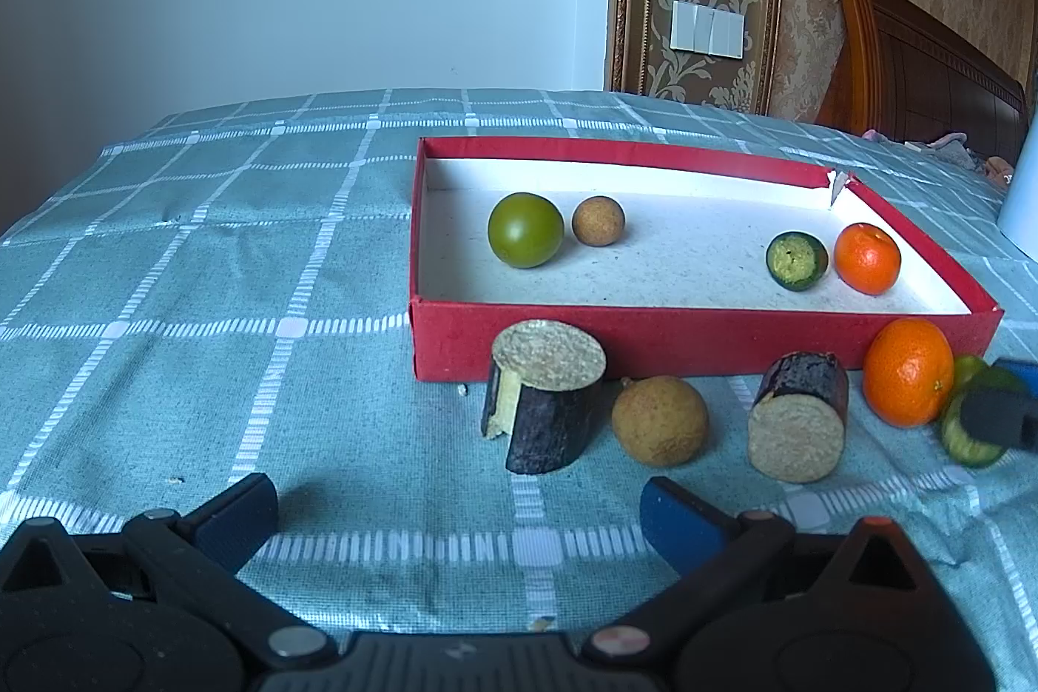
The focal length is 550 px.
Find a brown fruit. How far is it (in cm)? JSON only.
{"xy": [658, 416], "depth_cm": 15.3}
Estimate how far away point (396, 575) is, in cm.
13.4
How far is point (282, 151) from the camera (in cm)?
41.7
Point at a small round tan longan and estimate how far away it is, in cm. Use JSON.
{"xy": [596, 222], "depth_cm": 25.8}
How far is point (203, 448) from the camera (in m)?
0.168
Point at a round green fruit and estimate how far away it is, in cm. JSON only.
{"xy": [527, 229], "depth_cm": 23.6}
